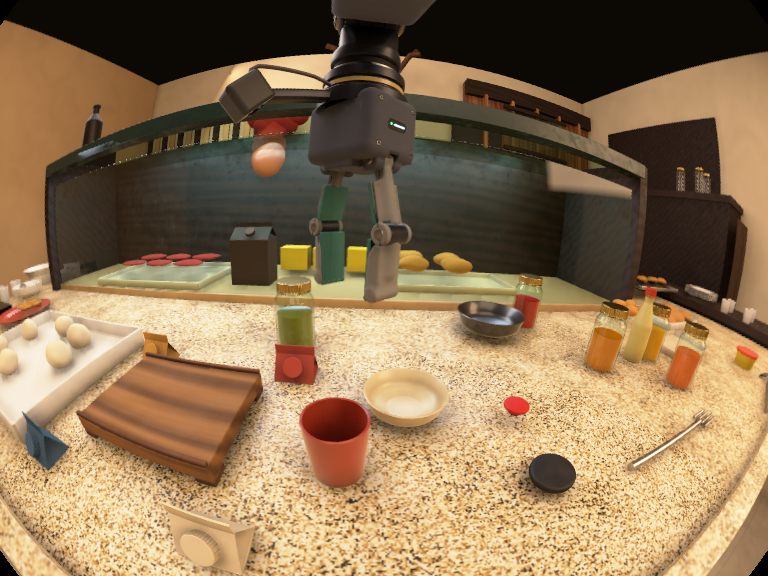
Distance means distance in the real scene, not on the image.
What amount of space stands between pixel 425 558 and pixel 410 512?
0.051 m

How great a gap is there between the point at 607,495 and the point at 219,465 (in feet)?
1.345

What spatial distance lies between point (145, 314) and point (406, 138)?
776 millimetres

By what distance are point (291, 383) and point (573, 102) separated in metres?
3.852

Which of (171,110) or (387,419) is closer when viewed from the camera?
(387,419)

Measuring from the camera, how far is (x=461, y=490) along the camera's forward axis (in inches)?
8.71

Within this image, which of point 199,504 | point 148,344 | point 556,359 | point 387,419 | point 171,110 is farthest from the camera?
point 171,110

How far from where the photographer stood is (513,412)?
0.296m

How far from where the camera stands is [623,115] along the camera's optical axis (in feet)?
5.589

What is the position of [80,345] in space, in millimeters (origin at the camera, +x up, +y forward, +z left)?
(-118, 322, 624)

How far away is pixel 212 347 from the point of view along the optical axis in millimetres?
460

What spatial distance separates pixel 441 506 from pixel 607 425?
28.0 cm

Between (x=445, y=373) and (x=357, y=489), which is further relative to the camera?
(x=445, y=373)

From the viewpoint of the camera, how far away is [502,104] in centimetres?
223.0

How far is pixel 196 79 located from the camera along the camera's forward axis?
1991 mm

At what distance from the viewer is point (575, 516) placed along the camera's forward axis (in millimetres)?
162

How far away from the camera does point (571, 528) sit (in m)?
0.151

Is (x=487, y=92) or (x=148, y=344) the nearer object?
(x=148, y=344)

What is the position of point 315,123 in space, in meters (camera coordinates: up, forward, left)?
(0.125, 0.183, 0.052)

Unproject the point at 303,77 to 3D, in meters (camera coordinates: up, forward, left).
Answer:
(2.068, 2.134, 0.791)

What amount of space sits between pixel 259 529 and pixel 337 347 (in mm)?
368

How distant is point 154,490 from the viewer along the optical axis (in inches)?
6.25

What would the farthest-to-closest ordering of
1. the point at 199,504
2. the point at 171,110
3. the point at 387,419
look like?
the point at 171,110 > the point at 387,419 > the point at 199,504
